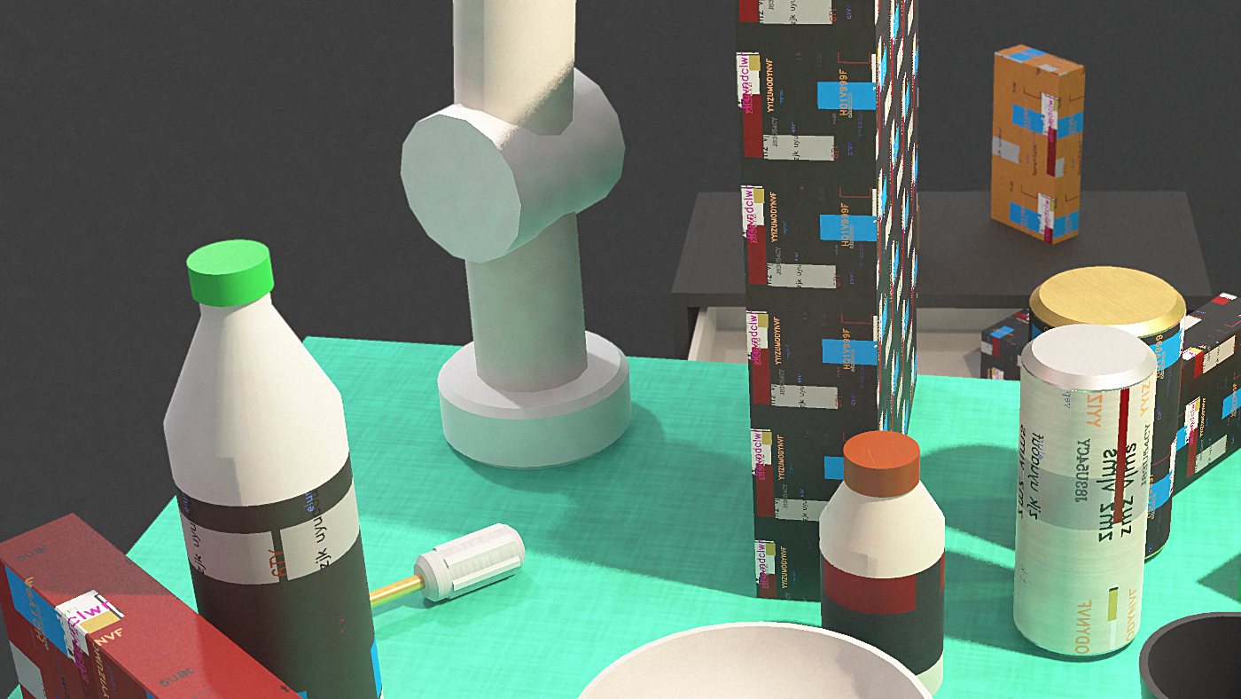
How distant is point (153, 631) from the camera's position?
76.7 centimetres

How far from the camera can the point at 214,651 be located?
2.469ft

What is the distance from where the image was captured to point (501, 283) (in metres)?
1.00

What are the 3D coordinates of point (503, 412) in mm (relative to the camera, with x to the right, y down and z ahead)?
(-57, 31, 1015)

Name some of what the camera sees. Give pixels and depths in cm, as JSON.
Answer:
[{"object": "bottle", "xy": [885, 555], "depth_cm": 80.6}, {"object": "screwdriver", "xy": [460, 566], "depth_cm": 92.2}]

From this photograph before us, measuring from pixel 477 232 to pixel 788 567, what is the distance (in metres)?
0.22

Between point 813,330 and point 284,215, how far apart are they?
2.90m

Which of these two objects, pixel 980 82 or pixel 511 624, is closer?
pixel 511 624

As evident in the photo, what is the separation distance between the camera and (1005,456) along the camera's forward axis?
1.01 m

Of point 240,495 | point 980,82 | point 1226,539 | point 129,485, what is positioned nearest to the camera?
point 240,495

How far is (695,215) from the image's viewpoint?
2.33 meters

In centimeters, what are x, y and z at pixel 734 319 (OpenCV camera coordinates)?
(12.6, -3.3, 227.4)

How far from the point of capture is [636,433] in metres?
1.06

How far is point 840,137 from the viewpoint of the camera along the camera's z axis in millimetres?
807

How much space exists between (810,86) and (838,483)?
0.588ft

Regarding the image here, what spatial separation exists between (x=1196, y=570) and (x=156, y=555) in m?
0.48

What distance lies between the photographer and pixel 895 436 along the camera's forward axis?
2.692 feet

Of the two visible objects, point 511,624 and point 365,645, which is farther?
point 511,624
